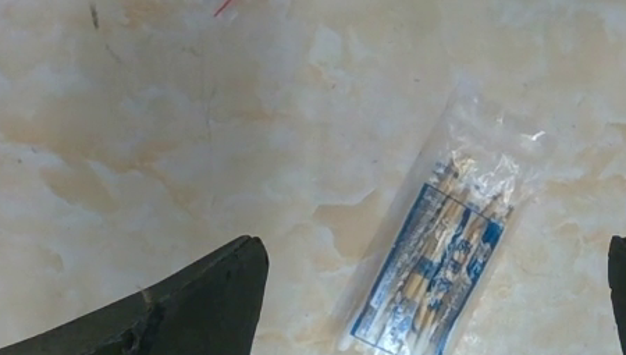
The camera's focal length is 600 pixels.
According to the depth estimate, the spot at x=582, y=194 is 11.0 inches from the camera.
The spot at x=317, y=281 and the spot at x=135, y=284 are 2.9 inches apart.
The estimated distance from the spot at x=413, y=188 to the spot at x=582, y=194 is 3.5 inches.
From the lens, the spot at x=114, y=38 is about 9.9 inches away.
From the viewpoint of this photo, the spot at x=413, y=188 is 10.6 inches away.
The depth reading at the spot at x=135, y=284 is 10.3 inches.
